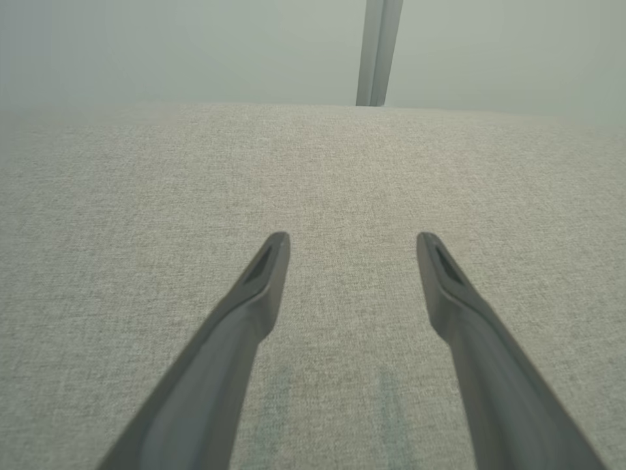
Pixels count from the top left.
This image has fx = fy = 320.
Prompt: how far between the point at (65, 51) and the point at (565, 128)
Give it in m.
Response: 0.753 metres

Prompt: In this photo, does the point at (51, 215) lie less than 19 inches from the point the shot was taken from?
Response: yes

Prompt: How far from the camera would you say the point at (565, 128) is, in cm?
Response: 33.6 centimetres

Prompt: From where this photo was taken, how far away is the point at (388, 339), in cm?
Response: 15.6 centimetres

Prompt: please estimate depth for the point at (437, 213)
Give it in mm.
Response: 218 millimetres

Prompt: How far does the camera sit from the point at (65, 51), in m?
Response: 0.540 metres

